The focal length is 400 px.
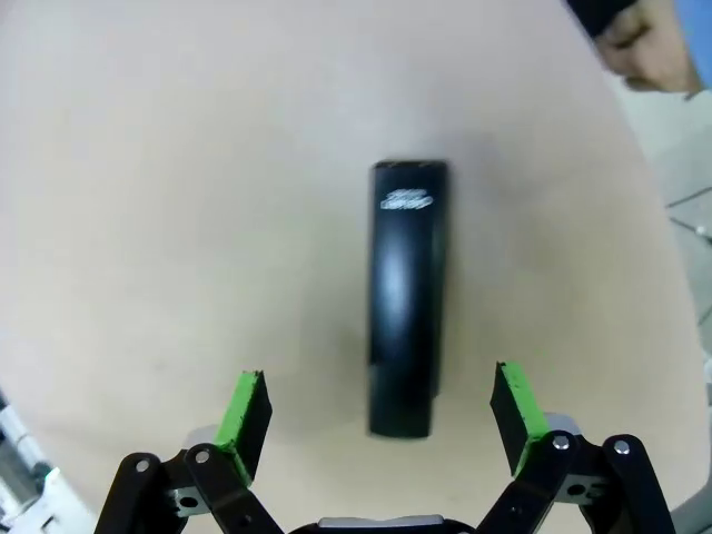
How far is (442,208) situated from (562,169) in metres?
0.067

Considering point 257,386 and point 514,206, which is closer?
point 257,386

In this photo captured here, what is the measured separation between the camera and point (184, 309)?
232mm

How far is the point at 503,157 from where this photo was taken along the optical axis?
0.172m

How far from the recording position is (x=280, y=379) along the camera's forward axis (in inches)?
9.09

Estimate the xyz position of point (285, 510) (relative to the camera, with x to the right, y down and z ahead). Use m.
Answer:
(-0.052, 0.175, 0.267)

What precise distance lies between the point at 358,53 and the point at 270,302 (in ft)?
0.445

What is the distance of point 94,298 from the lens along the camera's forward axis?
0.250 m

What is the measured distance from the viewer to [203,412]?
0.254m

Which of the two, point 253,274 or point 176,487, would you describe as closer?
point 176,487

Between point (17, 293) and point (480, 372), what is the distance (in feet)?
1.247

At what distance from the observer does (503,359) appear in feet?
0.653

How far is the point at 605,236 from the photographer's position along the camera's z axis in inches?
6.70

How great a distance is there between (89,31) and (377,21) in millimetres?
196

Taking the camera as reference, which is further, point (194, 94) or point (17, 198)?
point (17, 198)

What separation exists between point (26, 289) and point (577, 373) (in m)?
0.415

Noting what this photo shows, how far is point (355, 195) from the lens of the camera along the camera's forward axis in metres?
0.192

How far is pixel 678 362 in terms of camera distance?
6.97 inches

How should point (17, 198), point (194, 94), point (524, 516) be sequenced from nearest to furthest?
1. point (524, 516)
2. point (194, 94)
3. point (17, 198)

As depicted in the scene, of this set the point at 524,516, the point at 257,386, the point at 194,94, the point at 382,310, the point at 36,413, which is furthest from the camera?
the point at 36,413

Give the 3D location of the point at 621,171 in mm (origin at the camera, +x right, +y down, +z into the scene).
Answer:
(127, -50, 160)

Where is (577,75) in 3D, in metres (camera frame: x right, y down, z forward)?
(0.103, -0.093, 0.152)

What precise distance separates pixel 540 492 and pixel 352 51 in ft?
0.612
